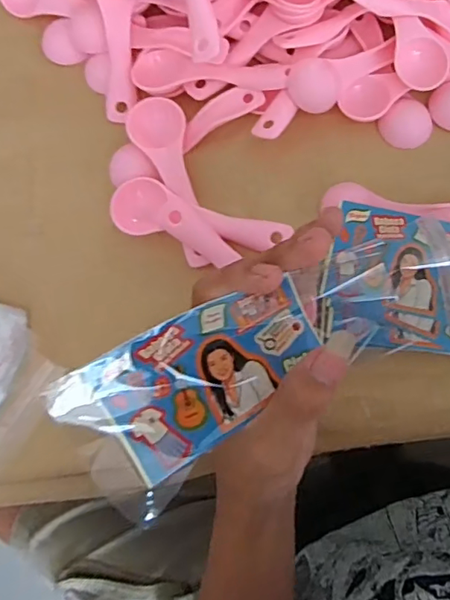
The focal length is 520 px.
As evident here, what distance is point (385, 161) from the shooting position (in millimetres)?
324

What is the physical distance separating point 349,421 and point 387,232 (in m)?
0.111

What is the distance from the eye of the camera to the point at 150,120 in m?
0.331

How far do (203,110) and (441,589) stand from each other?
0.333 m

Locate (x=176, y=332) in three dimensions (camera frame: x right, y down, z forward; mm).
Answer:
(-18, 10, 231)

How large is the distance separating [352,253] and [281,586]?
0.639 ft

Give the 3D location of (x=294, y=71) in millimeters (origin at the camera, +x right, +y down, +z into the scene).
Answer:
(45, -148, 308)

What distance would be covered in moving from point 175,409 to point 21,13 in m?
0.310

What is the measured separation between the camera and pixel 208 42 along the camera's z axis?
291 mm

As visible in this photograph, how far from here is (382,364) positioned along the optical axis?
31.1 cm

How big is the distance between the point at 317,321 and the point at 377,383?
0.052 meters

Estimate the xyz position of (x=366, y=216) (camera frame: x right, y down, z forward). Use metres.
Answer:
(0.087, -0.051, 0.301)

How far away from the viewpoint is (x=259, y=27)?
0.321 m

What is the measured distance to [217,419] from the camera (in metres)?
0.243

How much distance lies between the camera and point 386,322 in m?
0.294

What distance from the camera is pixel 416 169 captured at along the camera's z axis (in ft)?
1.059

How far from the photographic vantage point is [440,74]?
0.976 feet
